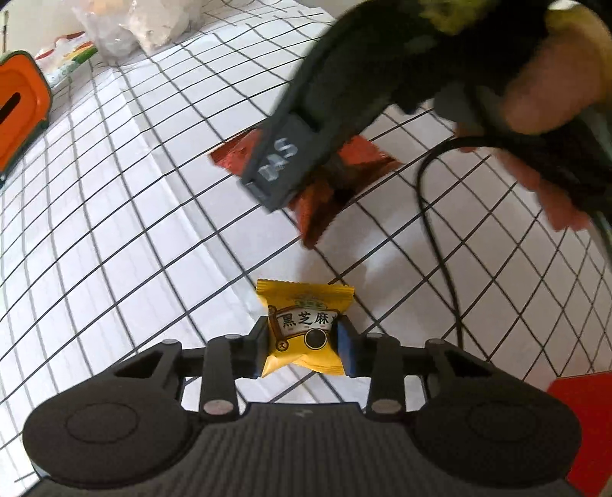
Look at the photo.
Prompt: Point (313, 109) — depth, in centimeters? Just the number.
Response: 6.7

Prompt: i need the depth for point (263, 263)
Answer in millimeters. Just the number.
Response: 187

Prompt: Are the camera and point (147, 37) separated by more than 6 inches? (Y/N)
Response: Y

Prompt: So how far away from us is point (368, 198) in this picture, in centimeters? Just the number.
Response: 20.7

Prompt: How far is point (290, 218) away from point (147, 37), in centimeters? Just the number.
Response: 37.1

